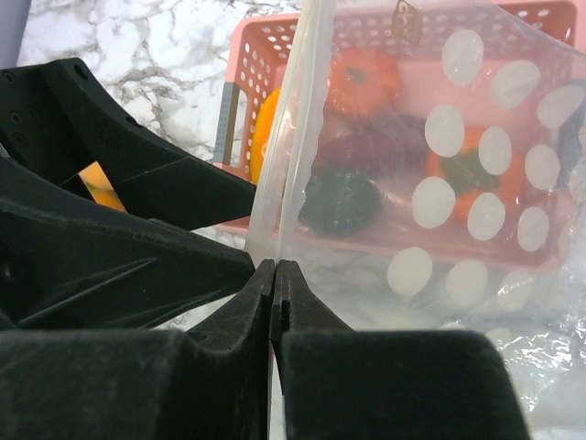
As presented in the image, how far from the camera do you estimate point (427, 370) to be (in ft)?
0.106

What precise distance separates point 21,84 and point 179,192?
8.1cm

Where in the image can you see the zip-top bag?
(476, 275)

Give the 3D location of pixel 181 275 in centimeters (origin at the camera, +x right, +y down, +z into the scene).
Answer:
(-4.1, 1.9, 13.1)

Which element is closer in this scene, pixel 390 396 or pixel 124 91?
pixel 390 396

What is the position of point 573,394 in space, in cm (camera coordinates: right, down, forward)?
(24.1, 14.9, 30.8)

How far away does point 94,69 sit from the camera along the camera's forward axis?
520mm

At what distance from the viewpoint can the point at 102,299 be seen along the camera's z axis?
0.432 ft

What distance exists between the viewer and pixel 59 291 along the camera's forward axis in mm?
128

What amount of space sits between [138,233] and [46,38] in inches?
24.50

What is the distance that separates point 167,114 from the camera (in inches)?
18.62

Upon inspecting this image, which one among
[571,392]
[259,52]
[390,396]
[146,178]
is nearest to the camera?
[390,396]

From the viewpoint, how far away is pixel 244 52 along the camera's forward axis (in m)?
0.356

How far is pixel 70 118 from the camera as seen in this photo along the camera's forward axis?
0.577ft

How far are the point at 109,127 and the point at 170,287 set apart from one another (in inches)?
3.71

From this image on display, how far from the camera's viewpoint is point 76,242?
0.119m

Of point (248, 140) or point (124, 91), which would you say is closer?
point (248, 140)
